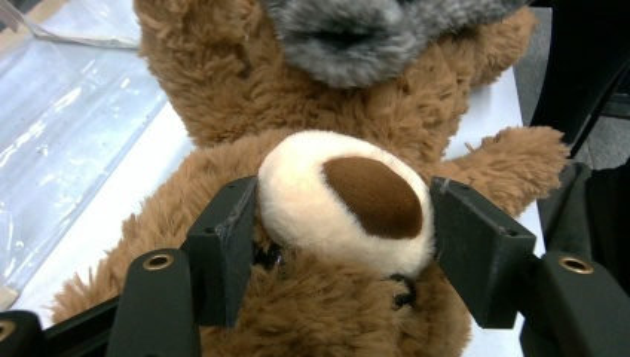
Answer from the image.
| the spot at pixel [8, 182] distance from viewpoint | 24 cm |
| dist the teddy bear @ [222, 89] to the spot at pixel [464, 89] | 12 cm |
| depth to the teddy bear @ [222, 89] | 16 cm |
